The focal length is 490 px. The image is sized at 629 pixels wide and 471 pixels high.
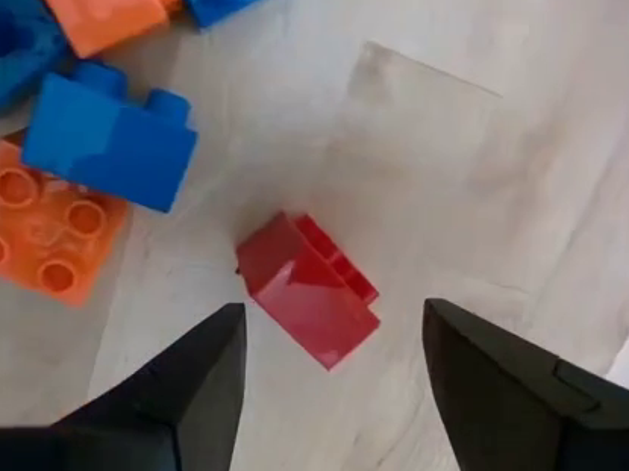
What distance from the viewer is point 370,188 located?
0.497 ft

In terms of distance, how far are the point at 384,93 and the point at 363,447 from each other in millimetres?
127

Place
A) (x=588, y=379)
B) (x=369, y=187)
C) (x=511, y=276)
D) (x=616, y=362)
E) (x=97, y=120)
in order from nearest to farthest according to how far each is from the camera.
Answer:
(x=588, y=379)
(x=97, y=120)
(x=369, y=187)
(x=511, y=276)
(x=616, y=362)

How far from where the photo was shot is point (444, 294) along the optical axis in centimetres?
17.0

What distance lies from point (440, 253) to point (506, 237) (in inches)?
0.96

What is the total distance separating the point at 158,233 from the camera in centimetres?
13.9

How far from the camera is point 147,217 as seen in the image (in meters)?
0.137

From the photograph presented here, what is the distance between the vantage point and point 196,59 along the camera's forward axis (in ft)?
0.418

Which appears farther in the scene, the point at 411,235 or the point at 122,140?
the point at 411,235

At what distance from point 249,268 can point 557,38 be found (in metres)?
0.116

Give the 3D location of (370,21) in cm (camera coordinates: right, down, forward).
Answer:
(1.5, -5.9, 13.6)

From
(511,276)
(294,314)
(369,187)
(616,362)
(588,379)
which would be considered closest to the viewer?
(588,379)

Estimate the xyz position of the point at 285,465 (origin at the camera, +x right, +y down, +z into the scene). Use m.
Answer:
(-0.011, 0.084, 0.176)

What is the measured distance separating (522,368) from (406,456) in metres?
0.131

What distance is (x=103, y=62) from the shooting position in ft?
0.396

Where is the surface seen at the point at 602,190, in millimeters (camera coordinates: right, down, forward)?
(98, -16, 173)

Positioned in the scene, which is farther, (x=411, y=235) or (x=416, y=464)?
(x=416, y=464)

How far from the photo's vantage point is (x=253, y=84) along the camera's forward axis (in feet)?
0.437

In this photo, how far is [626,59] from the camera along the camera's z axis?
16.0 cm

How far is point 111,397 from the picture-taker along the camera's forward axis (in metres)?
0.061

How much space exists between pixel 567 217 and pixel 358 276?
81 millimetres

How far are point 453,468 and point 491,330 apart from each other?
0.130 m

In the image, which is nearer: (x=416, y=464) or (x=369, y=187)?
(x=369, y=187)
